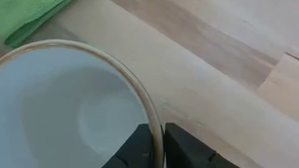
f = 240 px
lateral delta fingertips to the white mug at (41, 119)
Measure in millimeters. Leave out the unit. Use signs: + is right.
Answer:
-65
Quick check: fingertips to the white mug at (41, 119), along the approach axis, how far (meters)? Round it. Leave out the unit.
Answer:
0.04
